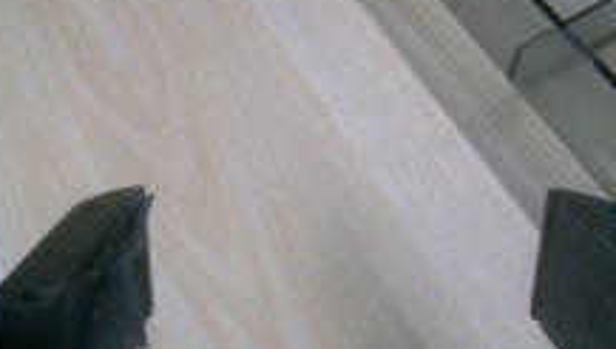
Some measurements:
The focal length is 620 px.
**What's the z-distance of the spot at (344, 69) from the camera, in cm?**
Somewhere near 19.0 cm.

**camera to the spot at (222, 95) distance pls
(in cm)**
Around 19.1 cm.

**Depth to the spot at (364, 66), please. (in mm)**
Looks like 190 mm.

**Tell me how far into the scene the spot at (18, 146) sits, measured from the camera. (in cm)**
About 19.1 cm from the camera.

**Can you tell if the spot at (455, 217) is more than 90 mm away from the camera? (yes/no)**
yes

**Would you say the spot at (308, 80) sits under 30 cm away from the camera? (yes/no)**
yes

